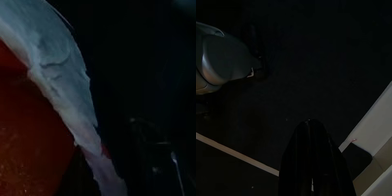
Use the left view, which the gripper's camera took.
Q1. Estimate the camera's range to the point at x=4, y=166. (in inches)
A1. Around 4.0 inches

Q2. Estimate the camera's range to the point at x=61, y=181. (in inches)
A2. Around 2.7 inches

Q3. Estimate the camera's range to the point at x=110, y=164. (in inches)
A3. Around 2.5 inches

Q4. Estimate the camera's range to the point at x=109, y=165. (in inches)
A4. Around 2.5 inches

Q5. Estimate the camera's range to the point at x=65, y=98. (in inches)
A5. Around 2.4 inches

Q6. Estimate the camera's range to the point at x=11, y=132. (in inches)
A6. Around 4.1 inches

